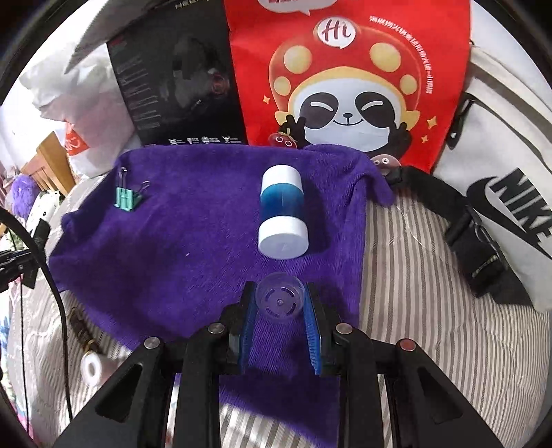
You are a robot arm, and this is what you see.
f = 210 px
How far back from the lens is the surface at x=164, y=210? Use centimeters. Round it. Use a full sentence.
=> The surface at x=164, y=210 lies at roughly 21 cm from the camera.
How far does the camera sit from the surface at x=251, y=170? Use centimeters. Round it. Use a full sentence.
=> The camera depth at the surface at x=251, y=170 is 21 cm.
Between the surface at x=409, y=87 and the surface at x=164, y=210, what's the distance? Use centimeters. Round it. Use a full sentence.
=> The distance separating the surface at x=409, y=87 and the surface at x=164, y=210 is roughly 28 cm.
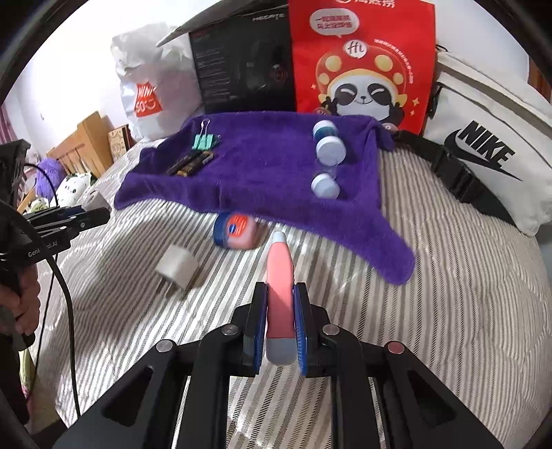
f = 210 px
How far back from the lens is the surface at x=216, y=266? Use centimeters. Round it. Use a full sentence.
=> The surface at x=216, y=266 lies at roughly 18 cm from the camera.
How far does the camera sit from the surface at x=163, y=369? Use centimeters. Round it. Use a full sentence.
=> The camera depth at the surface at x=163, y=369 is 5 cm.
Between the surface at x=313, y=362 and the surface at x=257, y=403, what's the distance? Use centimeters. Round it. Use a full sentence.
=> The distance separating the surface at x=313, y=362 and the surface at x=257, y=403 is roughly 8 cm.
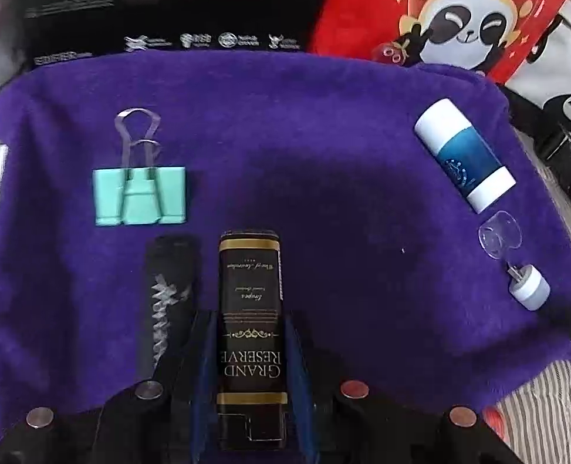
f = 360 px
How far back from the lens is the surface at x=375, y=43? Use centimeters. Round it. Use a full sentence.
=> The surface at x=375, y=43 lies at roughly 23 cm from the camera.
How far does the camera sit from the surface at x=470, y=149? Use centimeters. Round it. Use a full sentence.
=> The camera depth at the surface at x=470, y=149 is 21 cm.
Between the surface at x=233, y=164 and the surface at x=324, y=61, what's the distance? Use centimeters. Round it. Use a full sentence.
=> The distance separating the surface at x=233, y=164 and the surface at x=324, y=61 is roughly 9 cm.
